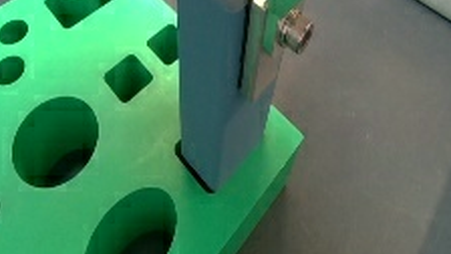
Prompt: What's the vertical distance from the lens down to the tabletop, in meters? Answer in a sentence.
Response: It's 0.223 m up.

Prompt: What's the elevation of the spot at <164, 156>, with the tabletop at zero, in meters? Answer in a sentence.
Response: Its height is 0.051 m.

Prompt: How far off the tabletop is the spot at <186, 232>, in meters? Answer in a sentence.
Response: Its height is 0.050 m.

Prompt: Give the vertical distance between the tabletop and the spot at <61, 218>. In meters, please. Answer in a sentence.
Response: Its height is 0.051 m.

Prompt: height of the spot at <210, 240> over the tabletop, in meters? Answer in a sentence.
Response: Its height is 0.050 m.

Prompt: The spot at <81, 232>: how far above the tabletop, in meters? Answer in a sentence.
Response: Its height is 0.051 m.

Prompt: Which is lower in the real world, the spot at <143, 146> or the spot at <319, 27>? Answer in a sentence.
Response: It's the spot at <319, 27>.

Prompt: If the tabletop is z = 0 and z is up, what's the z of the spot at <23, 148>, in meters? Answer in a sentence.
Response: Its height is 0.040 m.

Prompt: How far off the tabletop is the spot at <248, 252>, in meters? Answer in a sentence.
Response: It's 0.000 m up.

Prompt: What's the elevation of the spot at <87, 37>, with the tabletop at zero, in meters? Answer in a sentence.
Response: Its height is 0.051 m.

